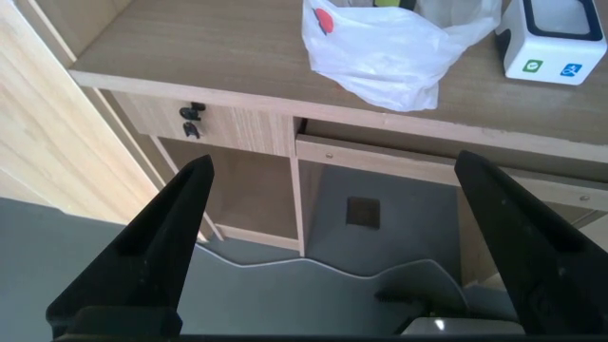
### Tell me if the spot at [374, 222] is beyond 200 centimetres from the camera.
no

